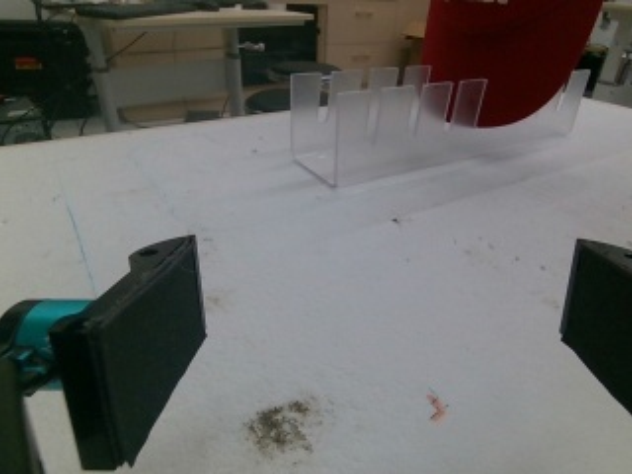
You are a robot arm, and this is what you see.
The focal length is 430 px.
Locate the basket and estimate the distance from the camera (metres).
The camera can't see the basket from here.

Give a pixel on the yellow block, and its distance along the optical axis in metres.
I'd need a view that shows the yellow block, and this one doesn't.

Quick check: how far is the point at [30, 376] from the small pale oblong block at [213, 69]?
This image doesn't seem to have a small pale oblong block in it.

Say the depth of the rack at [356, 139].
0.298 meters

